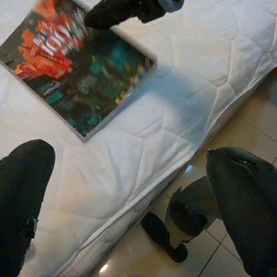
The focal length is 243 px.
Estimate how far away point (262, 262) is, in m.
0.068
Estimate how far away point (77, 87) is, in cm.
34.9
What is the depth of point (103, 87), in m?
0.345
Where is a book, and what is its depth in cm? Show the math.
Position in the image: (75, 81)
Endpoints: (41, 99), (99, 30)
Size in the image = √((99 - 41)² + (99 - 30)²) = 90 px
Actual size ≈ 13.0 cm
Distance = focal length × actual size / size in the image = 243 × 13.0 / 90 = 35.1 cm
